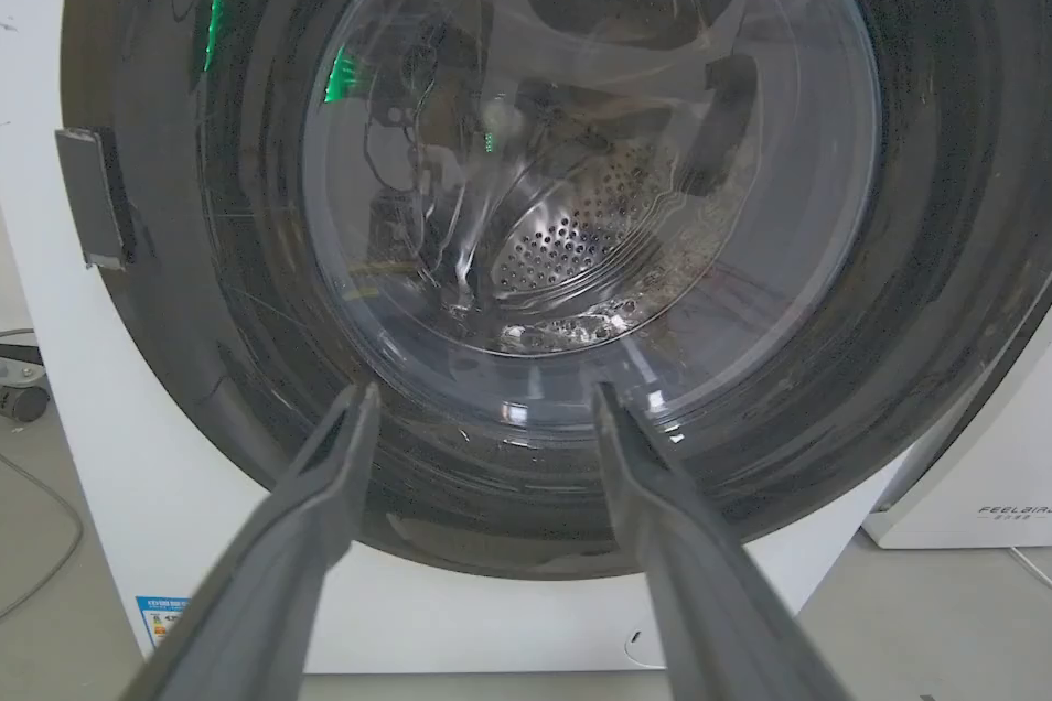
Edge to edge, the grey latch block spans 2.5 cm.
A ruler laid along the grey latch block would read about 6.0 cm.
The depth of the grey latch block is 23.3 cm.
